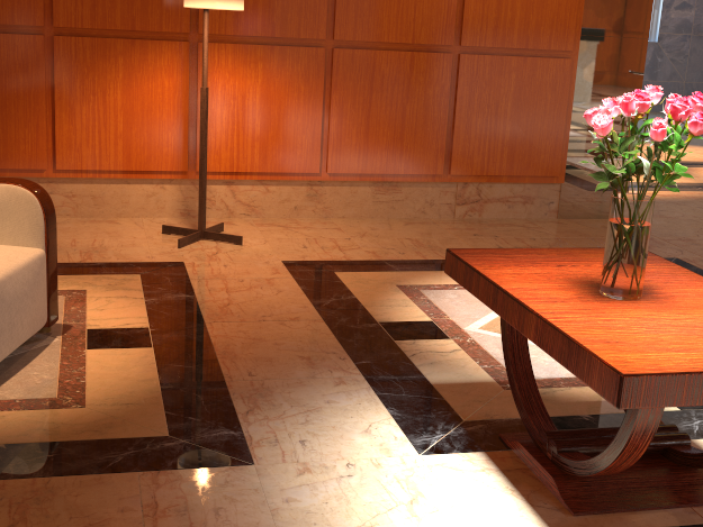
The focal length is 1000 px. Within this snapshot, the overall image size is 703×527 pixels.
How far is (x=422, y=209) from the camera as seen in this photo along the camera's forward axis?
638cm

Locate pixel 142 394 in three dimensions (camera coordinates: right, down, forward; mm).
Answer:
(-700, 440, 3323)

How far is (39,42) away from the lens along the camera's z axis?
550 centimetres

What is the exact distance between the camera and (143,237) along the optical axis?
17.9 feet

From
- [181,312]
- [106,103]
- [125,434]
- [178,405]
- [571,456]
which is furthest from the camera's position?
[106,103]

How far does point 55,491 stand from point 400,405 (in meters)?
1.20

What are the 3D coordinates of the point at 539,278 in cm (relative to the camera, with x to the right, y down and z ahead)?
(56, 4, 300)

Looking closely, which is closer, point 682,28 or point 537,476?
point 537,476

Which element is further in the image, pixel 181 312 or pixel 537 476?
pixel 181 312

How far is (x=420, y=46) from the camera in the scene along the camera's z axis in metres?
6.07

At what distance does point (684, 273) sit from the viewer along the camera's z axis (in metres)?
3.16

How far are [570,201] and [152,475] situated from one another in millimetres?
4449

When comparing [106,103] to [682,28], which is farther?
[682,28]

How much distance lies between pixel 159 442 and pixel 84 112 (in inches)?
125

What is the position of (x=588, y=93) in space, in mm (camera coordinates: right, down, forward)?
(1529, -1095, 6446)

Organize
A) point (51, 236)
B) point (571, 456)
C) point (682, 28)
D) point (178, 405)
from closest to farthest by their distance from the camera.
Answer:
point (571, 456) < point (178, 405) < point (51, 236) < point (682, 28)

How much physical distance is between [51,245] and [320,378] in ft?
3.76

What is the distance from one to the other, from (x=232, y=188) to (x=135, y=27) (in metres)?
1.09

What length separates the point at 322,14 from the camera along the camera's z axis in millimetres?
5852

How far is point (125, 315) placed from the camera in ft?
13.6

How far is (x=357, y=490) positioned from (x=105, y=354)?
52.5 inches

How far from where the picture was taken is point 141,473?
9.11ft

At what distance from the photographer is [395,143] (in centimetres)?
617
